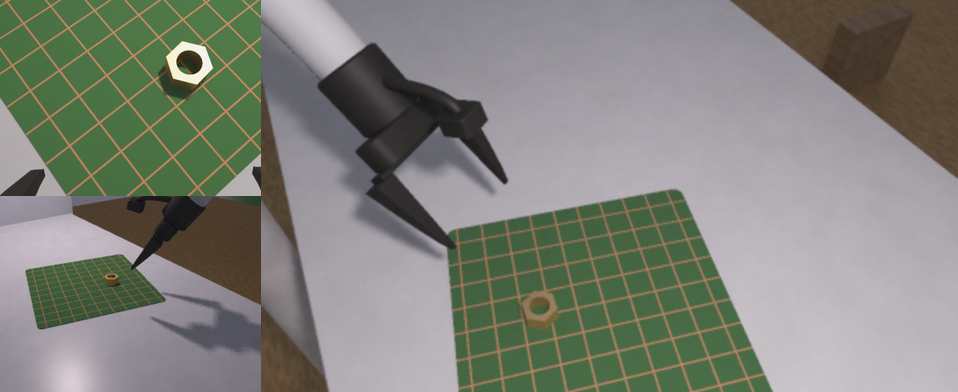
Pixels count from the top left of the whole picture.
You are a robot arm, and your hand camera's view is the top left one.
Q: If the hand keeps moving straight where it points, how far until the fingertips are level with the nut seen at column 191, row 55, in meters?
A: 0.136 m
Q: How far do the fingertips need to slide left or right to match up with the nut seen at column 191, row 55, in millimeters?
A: 43 mm to the right
